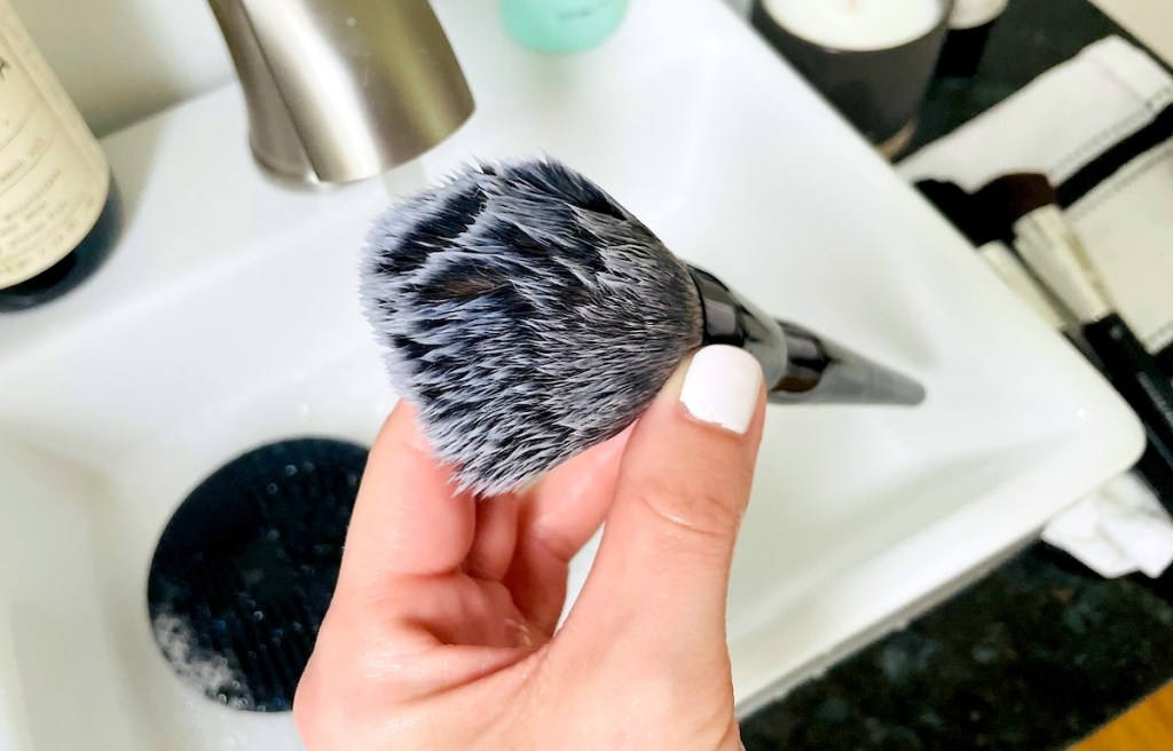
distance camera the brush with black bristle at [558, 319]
0.250 m.
